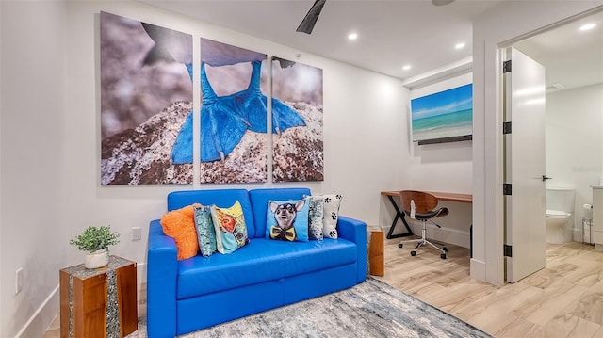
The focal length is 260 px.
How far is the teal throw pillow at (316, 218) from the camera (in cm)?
248.6
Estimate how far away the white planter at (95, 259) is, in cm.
166.9
